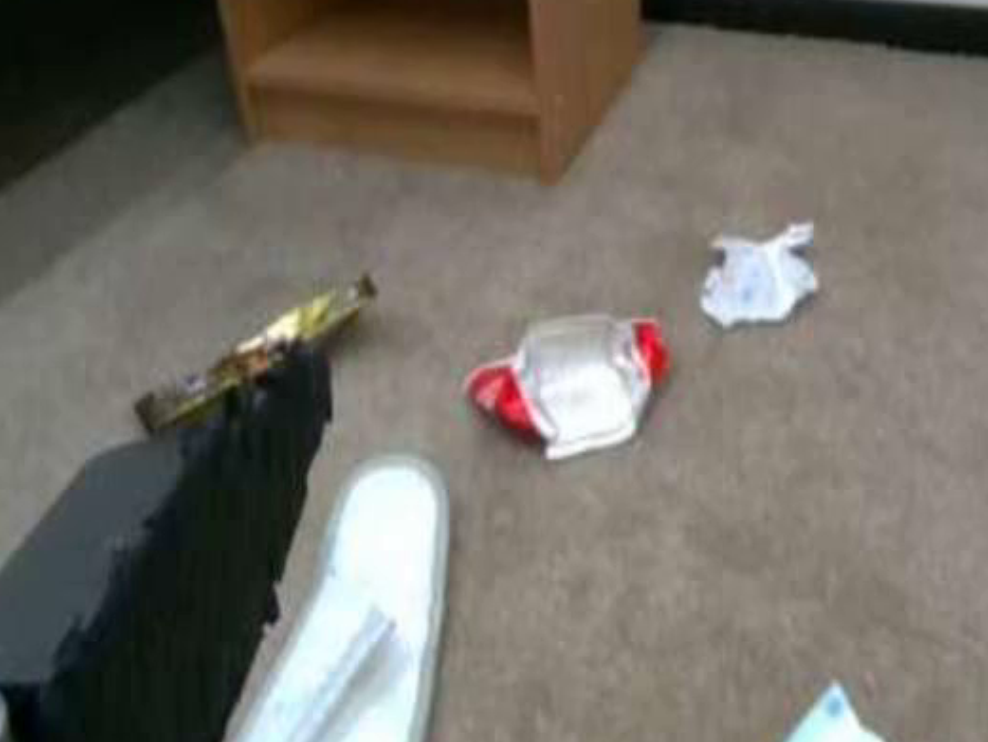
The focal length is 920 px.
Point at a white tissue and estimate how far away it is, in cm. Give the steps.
Pixel: (761, 281)
Opposite edges: (703, 282), (812, 270)
Apparent size = sqrt((812 - 703)**2 + (282 - 270)**2) = 110 px
True size ~ 9.8 cm
Distance = focal length * true size / apparent size = 920 * 9.8 / 110 = 82.0 cm
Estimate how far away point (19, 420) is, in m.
0.752
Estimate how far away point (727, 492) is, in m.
0.654
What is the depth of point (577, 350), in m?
0.698
